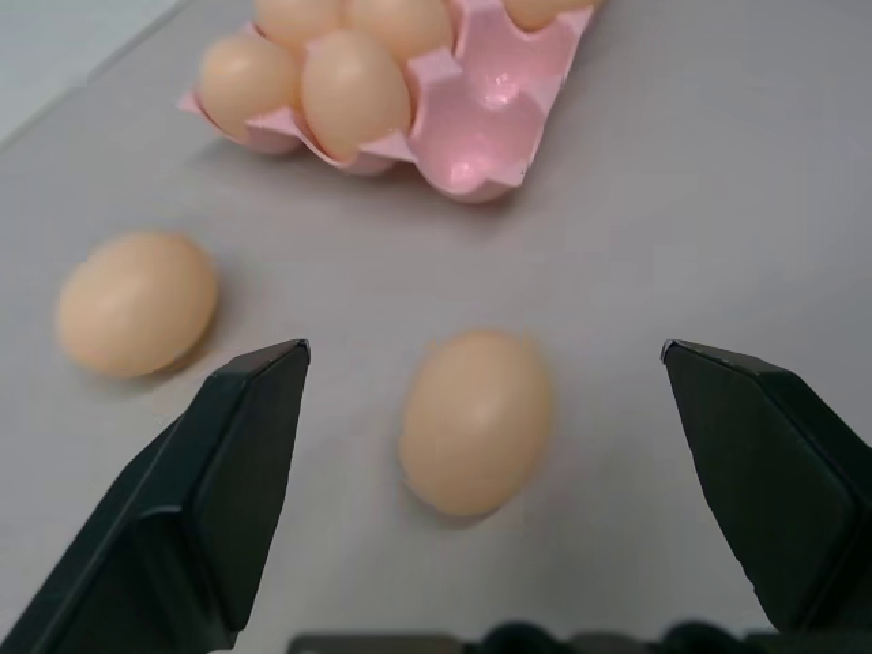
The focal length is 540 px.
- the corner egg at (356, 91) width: 3.8 centimetres
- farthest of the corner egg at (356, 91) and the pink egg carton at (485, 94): the pink egg carton
